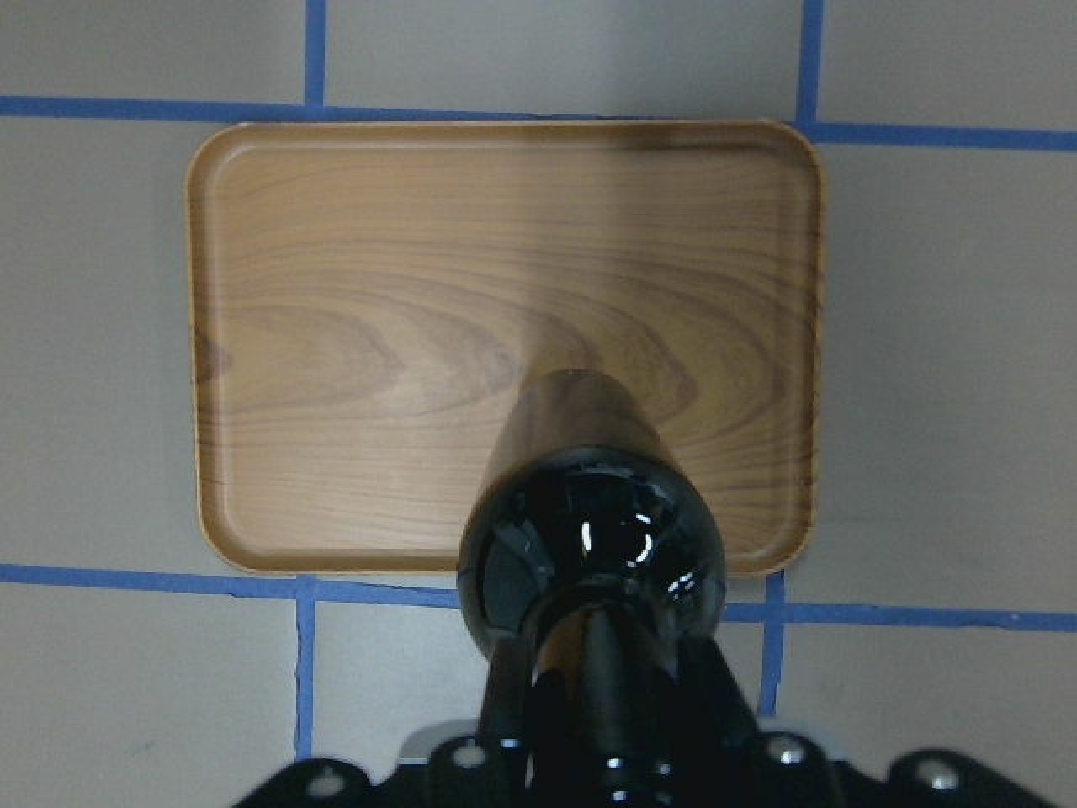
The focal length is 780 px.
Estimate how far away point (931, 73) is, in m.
0.380
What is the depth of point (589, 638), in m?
0.158
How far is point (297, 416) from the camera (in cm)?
39.8
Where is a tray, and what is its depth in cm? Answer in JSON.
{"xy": [391, 273], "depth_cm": 39.1}
